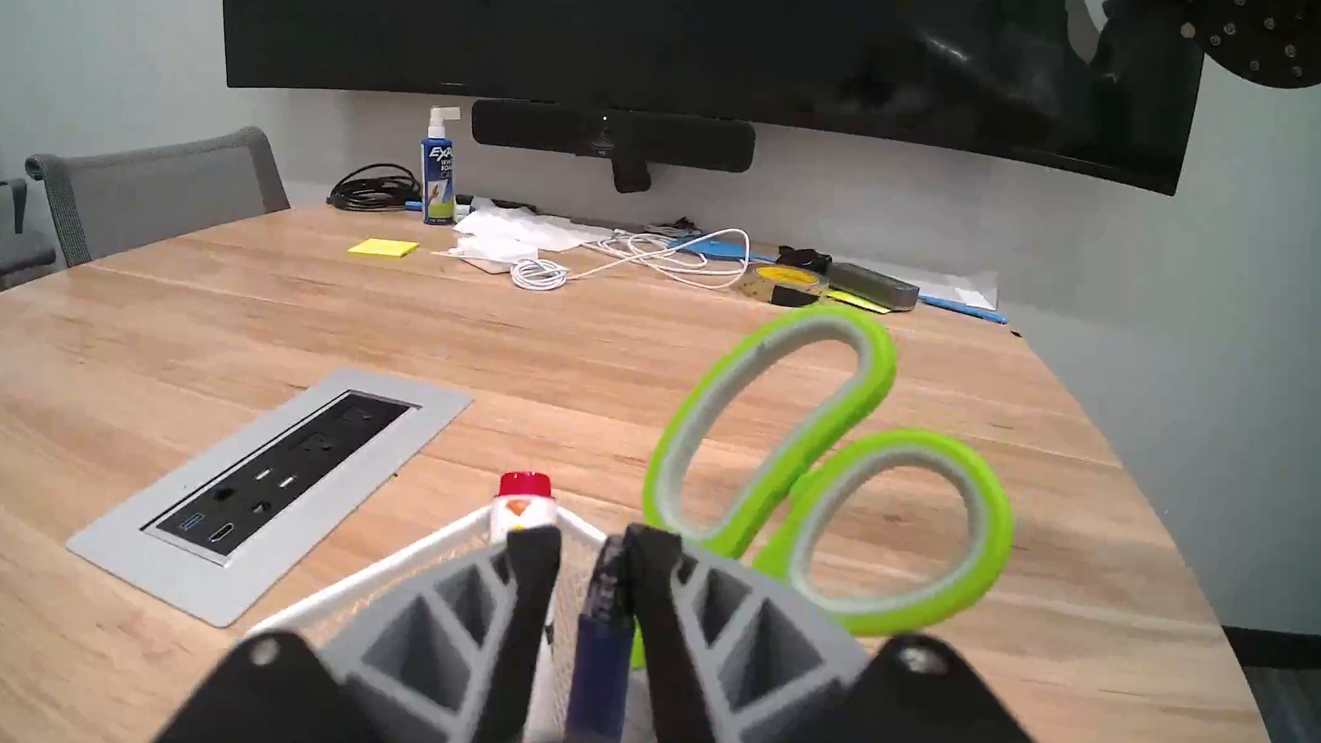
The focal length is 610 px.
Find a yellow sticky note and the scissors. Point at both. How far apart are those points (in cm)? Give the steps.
Yellow sticky note: pixel (368, 246), depth ≈ 85.3 cm
Scissors: pixel (789, 473), depth ≈ 13.6 cm
Difference across the image ≈ 41.7 cm
Depth difference = 85.3 − 13.6 = 71.7 cm
Straight-line distance = √(difference across the image² + depth difference²) = √(41.7² + 71.7²) = 82.9 cm
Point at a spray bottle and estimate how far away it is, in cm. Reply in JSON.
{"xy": [435, 151], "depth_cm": 98.1}
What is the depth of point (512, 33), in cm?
95.6
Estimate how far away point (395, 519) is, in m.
0.331
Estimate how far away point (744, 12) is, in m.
0.850
